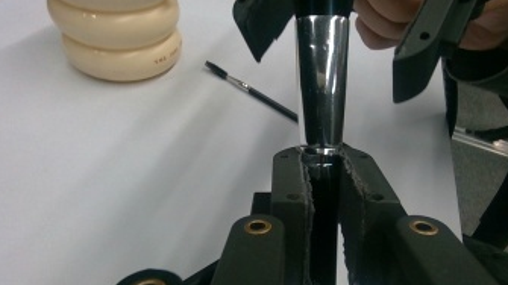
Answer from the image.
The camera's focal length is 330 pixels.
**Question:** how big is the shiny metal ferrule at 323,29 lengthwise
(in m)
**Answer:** approximately 0.035 meters

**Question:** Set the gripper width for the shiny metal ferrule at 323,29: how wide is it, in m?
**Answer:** approximately 0.012 meters

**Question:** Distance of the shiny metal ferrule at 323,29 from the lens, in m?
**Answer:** approximately 0.086 meters

